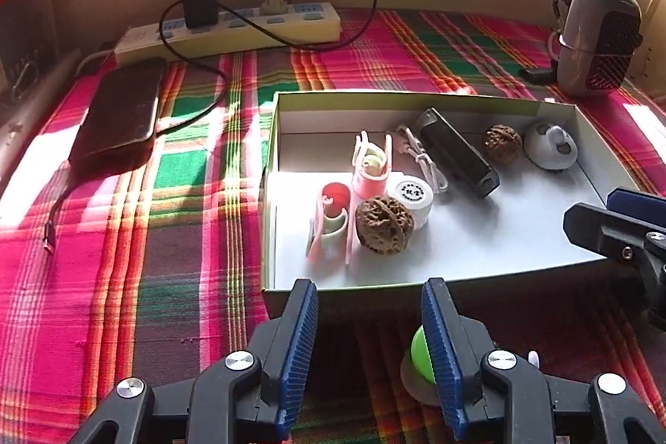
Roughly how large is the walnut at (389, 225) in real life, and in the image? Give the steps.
Physical size ≈ 2.9 cm
Opposite edges: (355, 225), (414, 225)
Apparent size = 414 - 355 = 59 px
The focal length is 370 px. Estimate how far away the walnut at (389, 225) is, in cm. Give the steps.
Depth = focal length · physical size / apparent size = 370 · 2.9 / 59 = 18.2 cm
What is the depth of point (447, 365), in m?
0.080
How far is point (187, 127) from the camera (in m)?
0.263
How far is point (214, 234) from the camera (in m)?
0.199
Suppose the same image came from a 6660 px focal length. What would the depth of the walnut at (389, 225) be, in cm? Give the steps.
Depth = focal length · physical size / apparent size = 6660 · 2.9 / 59 = 327.4 cm
